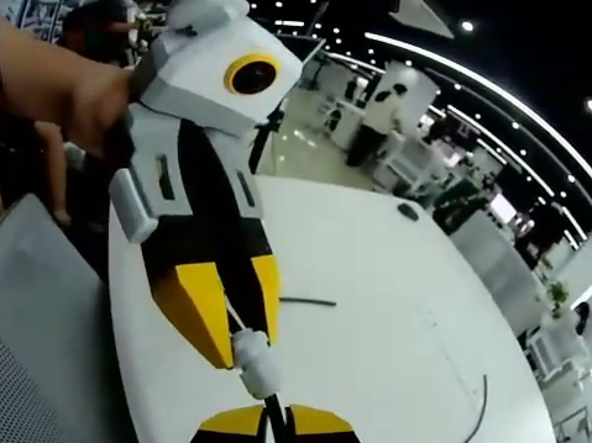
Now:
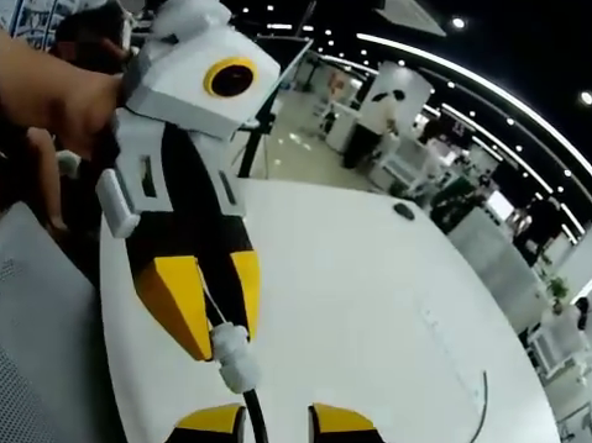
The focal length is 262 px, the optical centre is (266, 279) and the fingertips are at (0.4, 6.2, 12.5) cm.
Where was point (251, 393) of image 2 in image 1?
[272, 398]
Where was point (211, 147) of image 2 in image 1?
[229, 145]
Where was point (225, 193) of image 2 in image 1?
[243, 194]
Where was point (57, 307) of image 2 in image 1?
[66, 302]
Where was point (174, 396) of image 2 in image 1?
[183, 396]
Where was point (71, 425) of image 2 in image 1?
[79, 423]
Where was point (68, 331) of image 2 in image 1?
[77, 327]
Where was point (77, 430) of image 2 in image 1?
[85, 427]
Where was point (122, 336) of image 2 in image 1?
[131, 333]
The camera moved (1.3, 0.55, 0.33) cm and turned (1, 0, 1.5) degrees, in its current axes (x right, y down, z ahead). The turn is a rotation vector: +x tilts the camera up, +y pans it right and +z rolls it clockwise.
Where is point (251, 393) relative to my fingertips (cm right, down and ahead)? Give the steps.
Match in image 1: (272, 398)
Lens distortion: too large to triangulate
Estimated depth: about 11.5 cm
Right of the camera: about -0.7 cm
Down from the camera: about 5.3 cm
Offset = (right, down, depth) - fingertips = (-0.7, 5.3, 11.5) - (0.4, 6.2, 12.5) = (-1.1, -0.9, -1.0) cm
Between the fingers? yes
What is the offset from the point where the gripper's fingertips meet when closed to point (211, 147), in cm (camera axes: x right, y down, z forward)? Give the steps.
Match in image 1: (229, 145)
Lens distortion: too large to triangulate
Estimated depth: about 13.6 cm
Right of the camera: about -3.1 cm
Down from the camera: about -7.7 cm
Offset = (right, down, depth) - fingertips = (-3.1, -7.7, 13.6) - (0.4, 6.2, 12.5) = (-3.5, -13.9, 1.1) cm
Between the fingers? no
